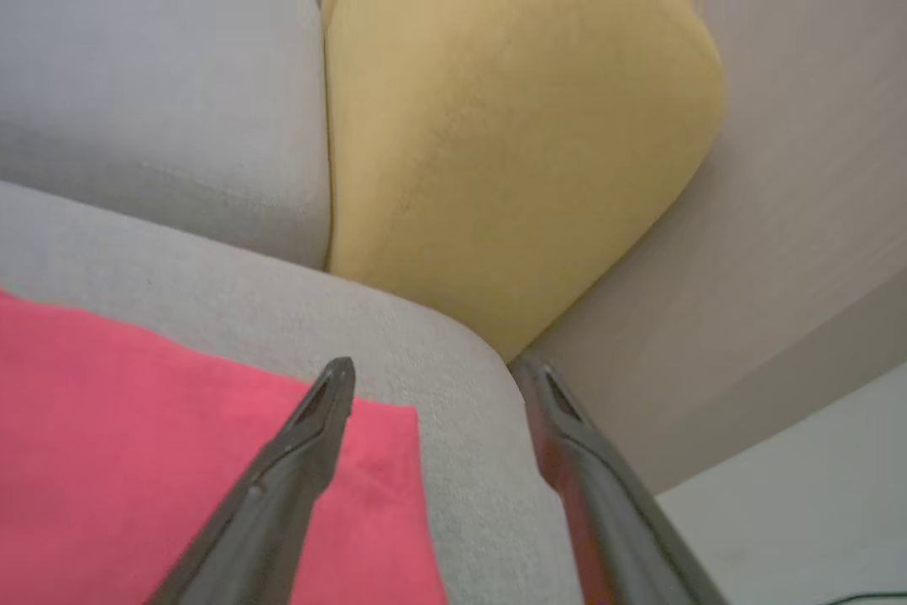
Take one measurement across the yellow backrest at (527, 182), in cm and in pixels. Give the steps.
Real span ≈ 41.3 cm
Edges: (330, 182), (689, 182)
Span in the image = 689 − 330 = 359 px
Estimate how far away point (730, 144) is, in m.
0.45
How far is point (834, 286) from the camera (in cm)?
36.1
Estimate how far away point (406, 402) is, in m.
0.29
